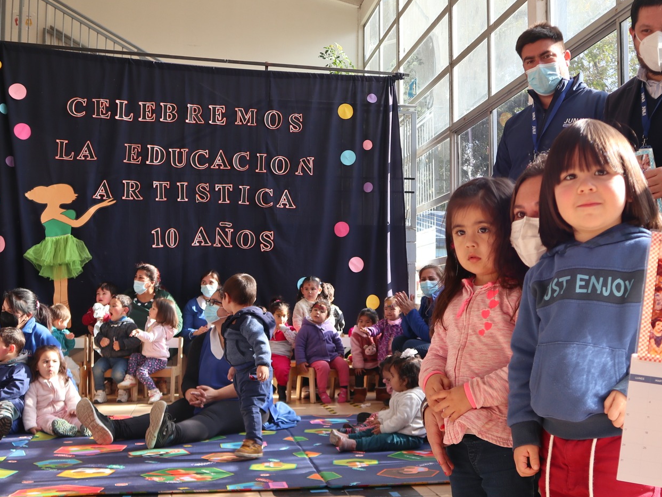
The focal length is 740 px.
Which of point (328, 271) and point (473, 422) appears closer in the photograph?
point (473, 422)

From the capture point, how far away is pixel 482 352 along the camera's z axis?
1.55 m

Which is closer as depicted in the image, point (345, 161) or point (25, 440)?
point (25, 440)

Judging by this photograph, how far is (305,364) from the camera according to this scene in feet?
20.7

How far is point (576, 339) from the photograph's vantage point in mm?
1216

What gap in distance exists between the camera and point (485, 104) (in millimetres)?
6512

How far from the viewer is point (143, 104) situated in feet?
23.2

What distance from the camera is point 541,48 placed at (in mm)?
2375

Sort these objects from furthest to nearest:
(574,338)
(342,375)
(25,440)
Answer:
1. (342,375)
2. (25,440)
3. (574,338)

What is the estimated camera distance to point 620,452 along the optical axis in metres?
1.06

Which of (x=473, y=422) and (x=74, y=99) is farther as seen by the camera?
(x=74, y=99)

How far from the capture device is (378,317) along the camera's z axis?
7039 mm

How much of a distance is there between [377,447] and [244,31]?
799 cm

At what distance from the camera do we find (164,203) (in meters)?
6.99

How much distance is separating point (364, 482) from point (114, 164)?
4718 mm

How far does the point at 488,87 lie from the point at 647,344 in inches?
226

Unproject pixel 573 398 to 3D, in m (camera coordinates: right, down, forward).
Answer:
(0.40, 0.25, 1.19)

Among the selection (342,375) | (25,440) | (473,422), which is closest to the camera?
(473,422)

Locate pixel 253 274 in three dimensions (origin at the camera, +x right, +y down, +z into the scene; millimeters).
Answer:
(-721, 243, 7034)

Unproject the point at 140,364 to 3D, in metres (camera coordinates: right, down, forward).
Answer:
(-1.60, 0.98, 6.37)

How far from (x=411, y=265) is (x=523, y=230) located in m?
6.17

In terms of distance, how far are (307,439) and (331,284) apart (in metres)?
2.90

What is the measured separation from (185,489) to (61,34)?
8083 mm
